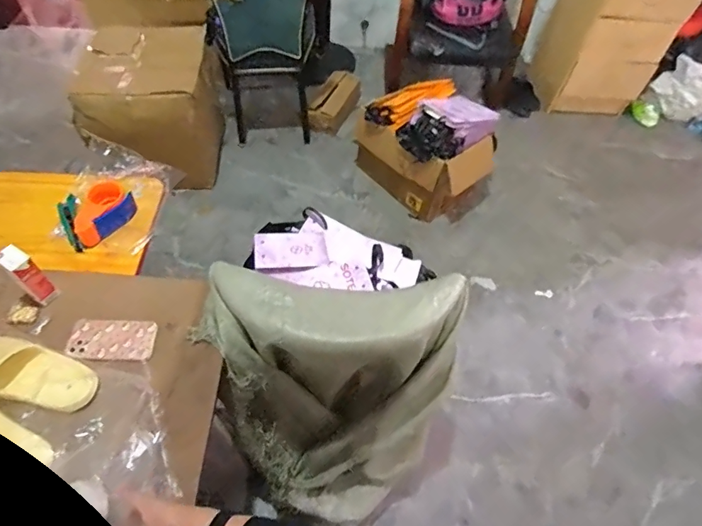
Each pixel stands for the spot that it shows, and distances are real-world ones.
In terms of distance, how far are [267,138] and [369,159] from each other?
1.614 ft

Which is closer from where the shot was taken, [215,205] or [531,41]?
[215,205]

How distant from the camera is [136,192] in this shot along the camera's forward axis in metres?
1.004

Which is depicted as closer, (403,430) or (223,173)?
(403,430)

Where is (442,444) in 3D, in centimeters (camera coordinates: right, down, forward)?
(27.6, 55.6, 136.9)

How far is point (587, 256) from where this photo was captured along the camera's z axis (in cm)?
177.9

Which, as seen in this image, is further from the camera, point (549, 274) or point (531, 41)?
point (531, 41)

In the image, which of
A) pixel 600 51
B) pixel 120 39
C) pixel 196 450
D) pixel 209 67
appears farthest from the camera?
pixel 600 51

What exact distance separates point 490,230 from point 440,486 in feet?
3.177

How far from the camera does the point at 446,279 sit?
886mm

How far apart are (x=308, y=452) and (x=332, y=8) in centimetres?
211.8

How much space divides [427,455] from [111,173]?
1.191m

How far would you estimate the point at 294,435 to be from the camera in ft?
3.410

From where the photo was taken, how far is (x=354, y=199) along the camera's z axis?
6.308 feet

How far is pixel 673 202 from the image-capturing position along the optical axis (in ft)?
6.225

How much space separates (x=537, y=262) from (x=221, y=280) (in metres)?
1.271

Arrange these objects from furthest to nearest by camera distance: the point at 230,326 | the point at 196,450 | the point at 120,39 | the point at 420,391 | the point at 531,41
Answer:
the point at 531,41 → the point at 120,39 → the point at 420,391 → the point at 230,326 → the point at 196,450

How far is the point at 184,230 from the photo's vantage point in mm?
1652

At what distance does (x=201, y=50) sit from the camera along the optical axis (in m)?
1.693

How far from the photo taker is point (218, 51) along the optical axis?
70.80 inches

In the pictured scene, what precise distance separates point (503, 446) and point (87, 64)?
1.941 meters

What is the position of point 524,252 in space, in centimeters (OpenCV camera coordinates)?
(66.0, -3.9, 172.9)

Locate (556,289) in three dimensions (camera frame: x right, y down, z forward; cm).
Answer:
(73.6, 9.4, 163.9)
